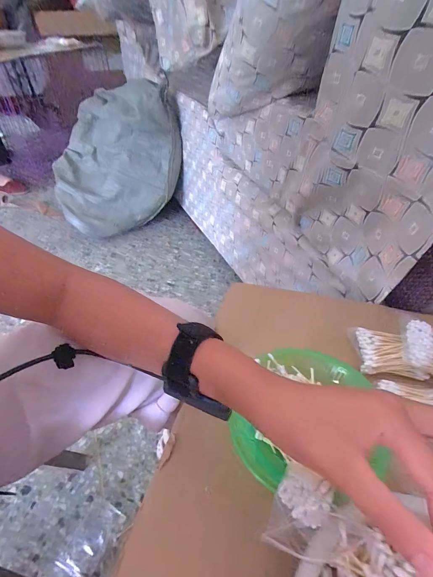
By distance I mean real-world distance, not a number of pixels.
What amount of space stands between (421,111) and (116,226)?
47.24 inches

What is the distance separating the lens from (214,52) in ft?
2.492

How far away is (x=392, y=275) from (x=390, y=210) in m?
0.100

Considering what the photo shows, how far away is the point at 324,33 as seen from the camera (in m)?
0.516

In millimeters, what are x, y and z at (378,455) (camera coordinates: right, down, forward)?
(91, 94, 169)

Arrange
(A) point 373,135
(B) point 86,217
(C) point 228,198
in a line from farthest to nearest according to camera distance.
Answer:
(B) point 86,217, (C) point 228,198, (A) point 373,135

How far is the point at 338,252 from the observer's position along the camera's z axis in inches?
23.30

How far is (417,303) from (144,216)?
45.06 inches

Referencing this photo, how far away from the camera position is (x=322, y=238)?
2.038 feet

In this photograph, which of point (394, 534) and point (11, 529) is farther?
point (11, 529)

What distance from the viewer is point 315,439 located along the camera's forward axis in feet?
0.624

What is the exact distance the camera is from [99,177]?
1.333m

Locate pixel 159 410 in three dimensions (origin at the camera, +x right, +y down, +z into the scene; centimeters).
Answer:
(-7.1, 15.2, 37.3)

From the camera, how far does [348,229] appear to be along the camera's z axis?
1.808ft

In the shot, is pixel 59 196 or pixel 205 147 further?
pixel 59 196

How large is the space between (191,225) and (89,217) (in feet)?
1.490

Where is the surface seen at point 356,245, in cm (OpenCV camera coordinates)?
(25.4, -7.7, 54.5)

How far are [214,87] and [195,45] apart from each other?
0.114 metres

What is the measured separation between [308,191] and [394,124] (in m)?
0.190

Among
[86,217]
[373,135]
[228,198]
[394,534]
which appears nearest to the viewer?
[394,534]

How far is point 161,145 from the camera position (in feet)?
4.078

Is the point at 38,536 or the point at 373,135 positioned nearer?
the point at 373,135

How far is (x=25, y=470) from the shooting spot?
36.6cm
